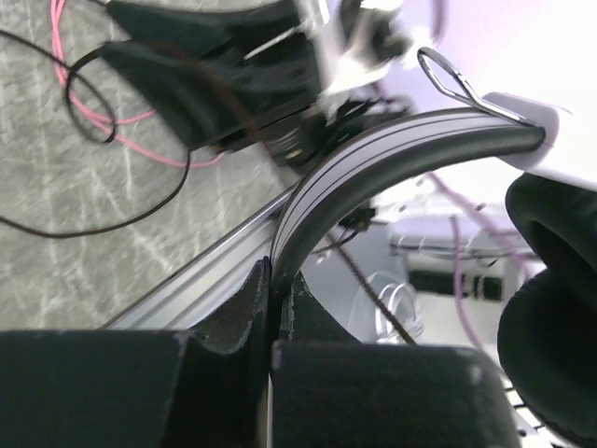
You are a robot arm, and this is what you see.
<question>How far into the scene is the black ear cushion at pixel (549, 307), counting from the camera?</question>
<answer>16.9cm.</answer>
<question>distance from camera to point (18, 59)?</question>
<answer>32.5cm.</answer>
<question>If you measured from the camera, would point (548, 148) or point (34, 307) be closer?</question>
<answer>Point (548, 148).</answer>
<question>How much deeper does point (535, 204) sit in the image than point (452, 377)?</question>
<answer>10.0cm.</answer>
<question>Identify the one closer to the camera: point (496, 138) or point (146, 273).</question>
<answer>Point (496, 138).</answer>
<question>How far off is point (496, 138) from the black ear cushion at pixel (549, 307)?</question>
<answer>11.5cm.</answer>
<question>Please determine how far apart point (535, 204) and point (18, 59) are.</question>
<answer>41.4cm.</answer>
